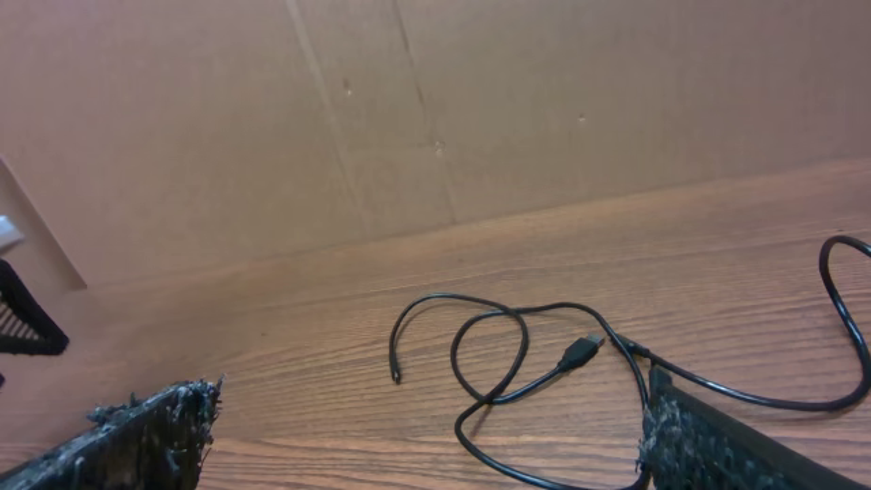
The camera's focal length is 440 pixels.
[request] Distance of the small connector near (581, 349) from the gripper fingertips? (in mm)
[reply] ~284 millimetres.
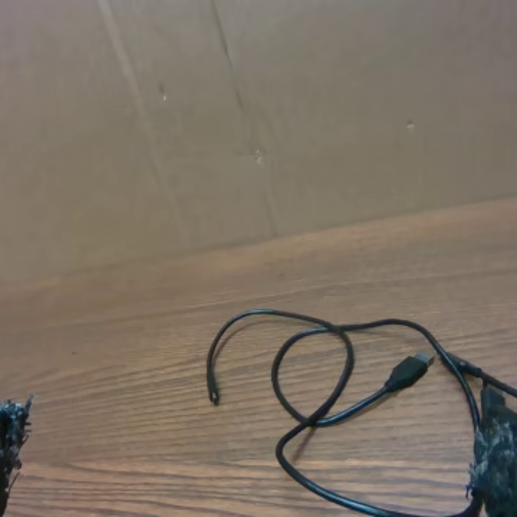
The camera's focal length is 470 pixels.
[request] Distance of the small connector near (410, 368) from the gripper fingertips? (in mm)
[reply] ~284 millimetres.
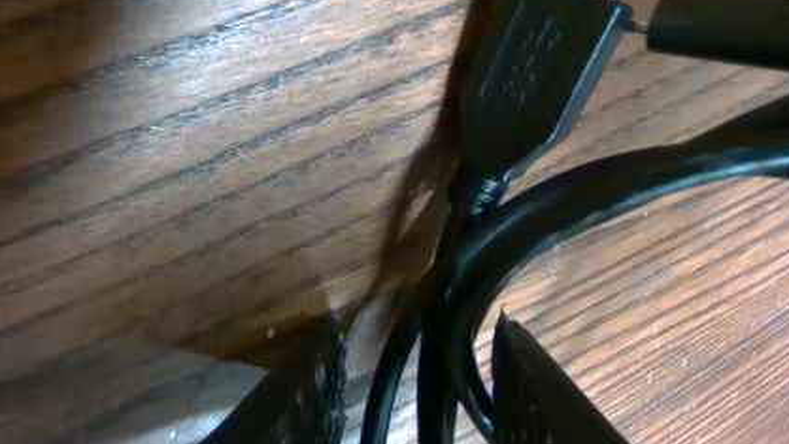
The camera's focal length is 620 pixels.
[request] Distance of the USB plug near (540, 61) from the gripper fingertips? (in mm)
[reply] ~48 millimetres.
